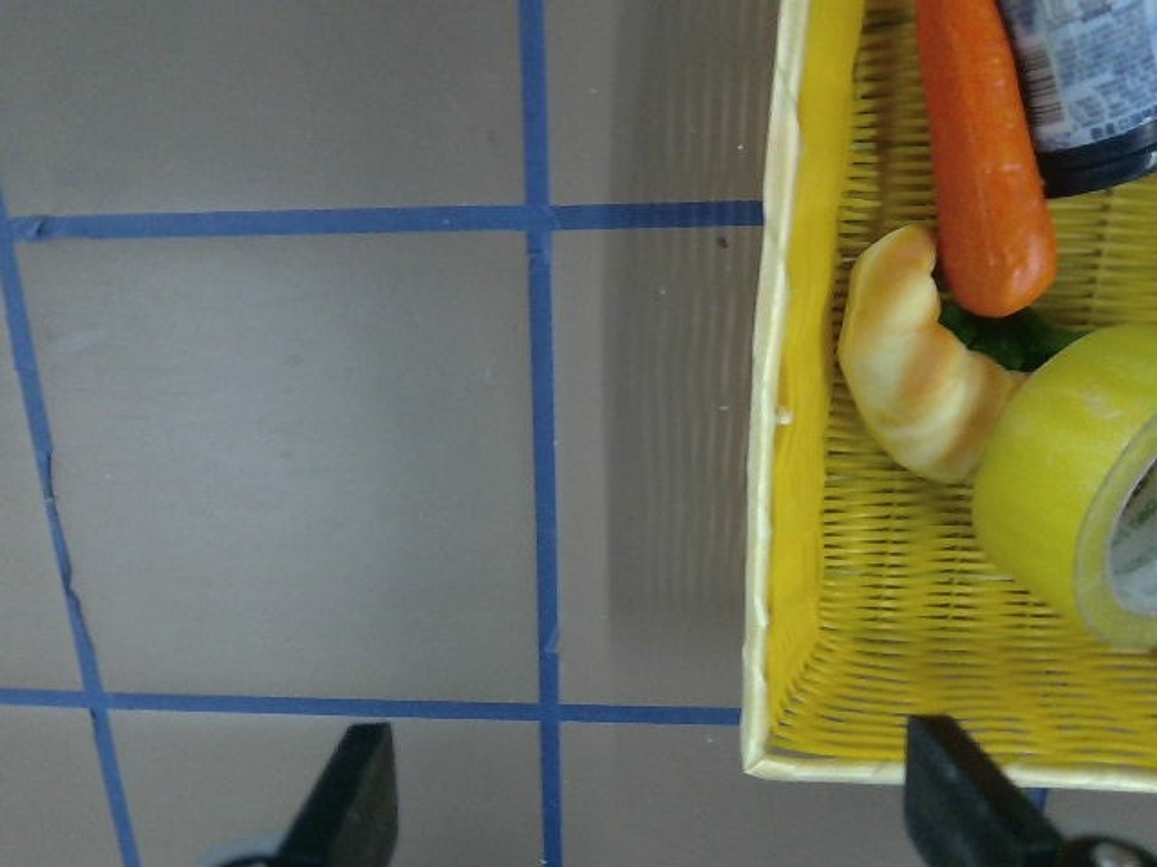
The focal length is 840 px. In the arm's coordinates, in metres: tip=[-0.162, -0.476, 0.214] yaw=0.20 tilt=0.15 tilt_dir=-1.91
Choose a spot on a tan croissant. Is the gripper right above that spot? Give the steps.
Tan croissant: pixel (922, 360)
Spot straight below the gripper: (648, 443)
Error right in the image ≈ 0.103 m
Error up in the image ≈ 0.042 m
Image right, in the arm's axes = (cos(yaw), sin(yaw)) = (cos(0.20), sin(0.20)) = (0.980, 0.199)
Image up, in the arm's axes = (-sin(yaw), cos(yaw)) = (-0.199, 0.980)
Move = error right · image right + error up · image up = 0.103 · (0.980, 0.199) + 0.042 · (-0.199, 0.980) = (0.093, 0.062) m
Goal = tip + move = (-0.162, -0.476) + (0.093, 0.062) = (-0.069, -0.414) m
Length of the move = √(0.093² + 0.062²) = 0.112 m
Lined up (within 0.02 m)? 0.112 ≥ 0.02, so no
